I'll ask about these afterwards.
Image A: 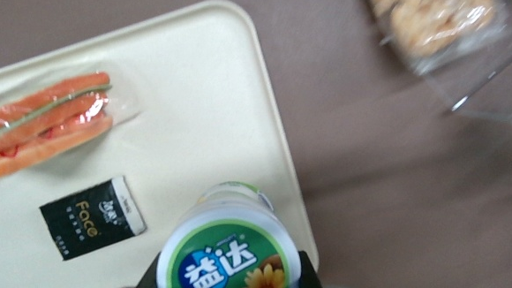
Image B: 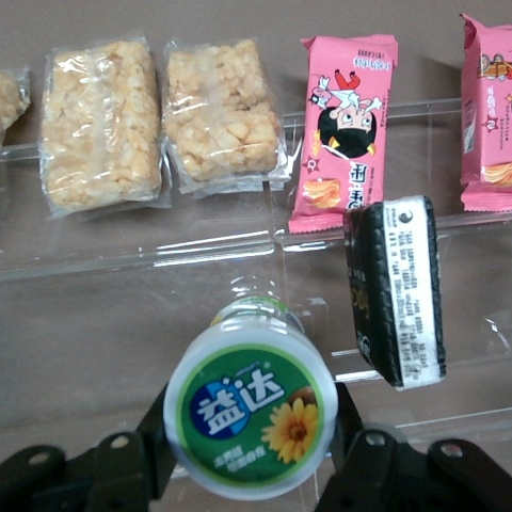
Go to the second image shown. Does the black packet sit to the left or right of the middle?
right

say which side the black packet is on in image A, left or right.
left

